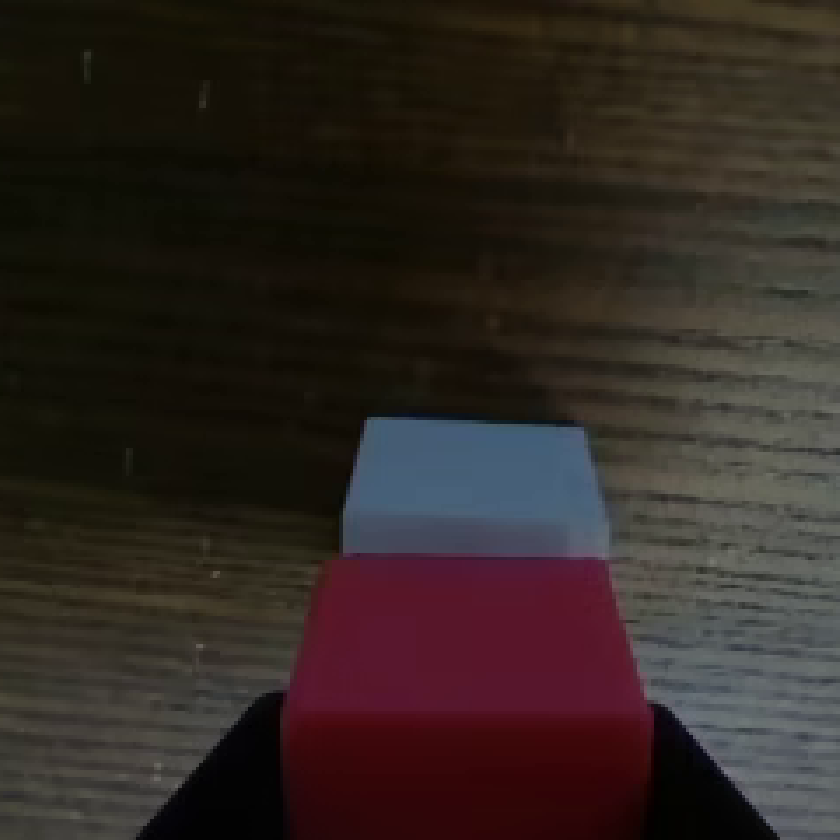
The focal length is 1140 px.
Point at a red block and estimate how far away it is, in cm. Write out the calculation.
Location: (467, 715)
Opposite edges: (285, 768), (649, 768)
Size in pixels = 649 − 285 = 364 px
Real size ≈ 2.5 cm
Distance = focal length × real size ÷ size in pixels = 1140 × 2.5 ÷ 364 = 7.8 cm
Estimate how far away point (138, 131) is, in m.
0.125
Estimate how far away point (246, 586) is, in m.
0.140
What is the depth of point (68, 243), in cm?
12.9
